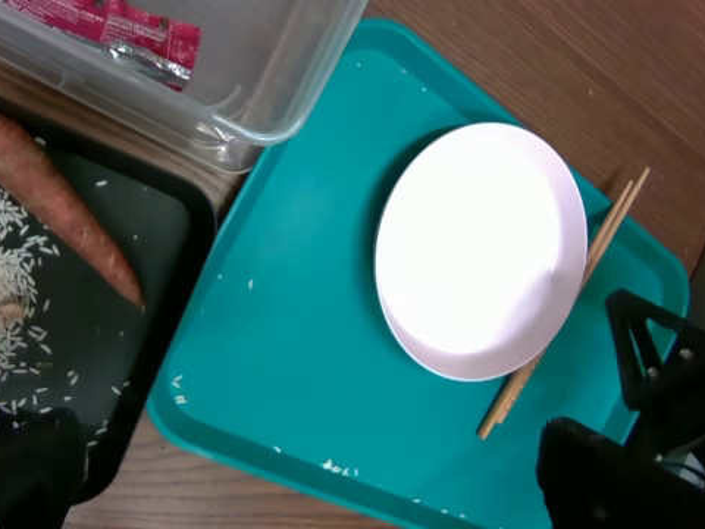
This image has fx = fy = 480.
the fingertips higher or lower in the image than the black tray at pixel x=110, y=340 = lower
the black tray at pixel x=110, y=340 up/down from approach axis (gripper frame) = 9 cm down
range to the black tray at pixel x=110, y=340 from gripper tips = 22 cm
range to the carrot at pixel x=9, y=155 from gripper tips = 22 cm
